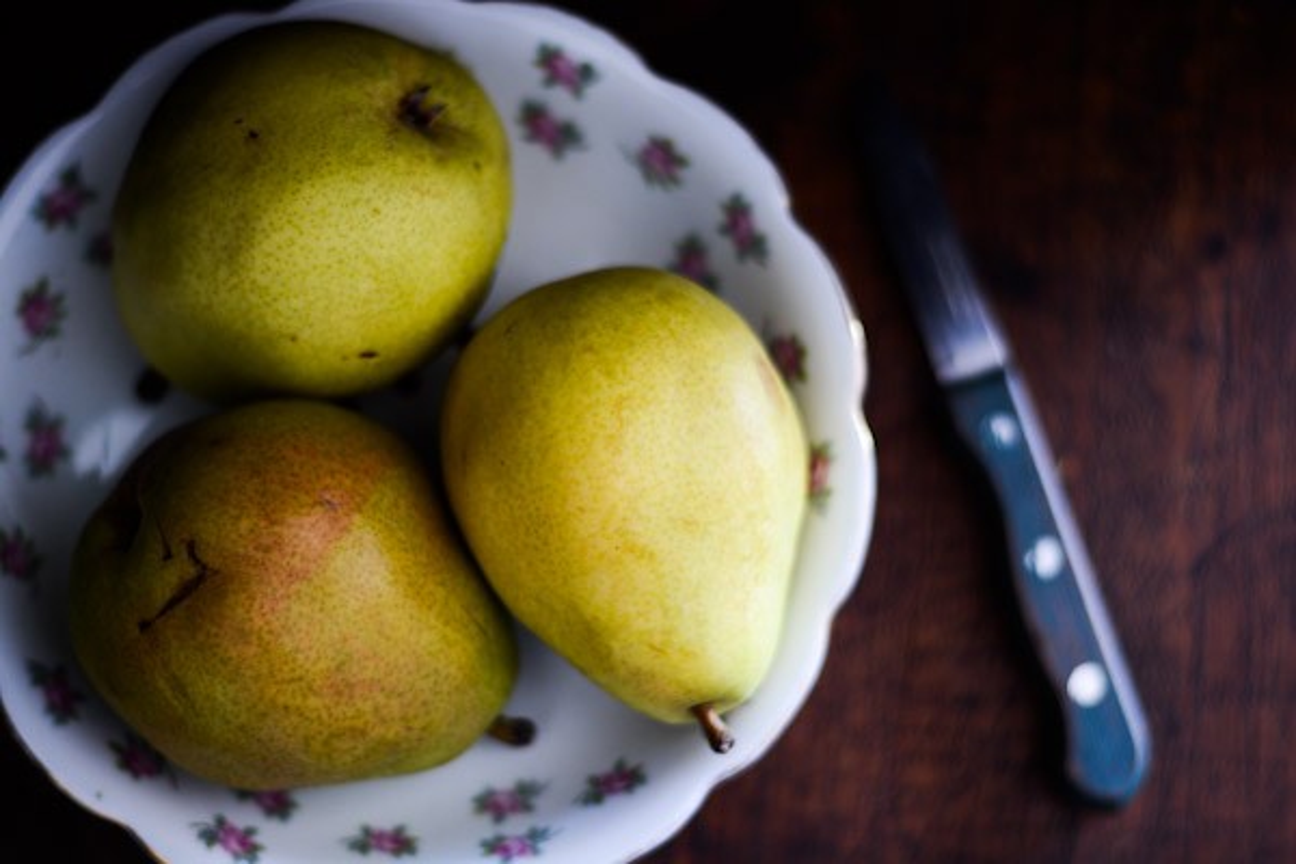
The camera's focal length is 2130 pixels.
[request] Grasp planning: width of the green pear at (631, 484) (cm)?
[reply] 7.5 centimetres.
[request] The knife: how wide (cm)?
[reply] 1.6 centimetres.
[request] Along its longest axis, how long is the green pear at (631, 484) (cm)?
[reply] 10.6 centimetres.
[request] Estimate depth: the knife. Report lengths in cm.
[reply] 54.2 centimetres.
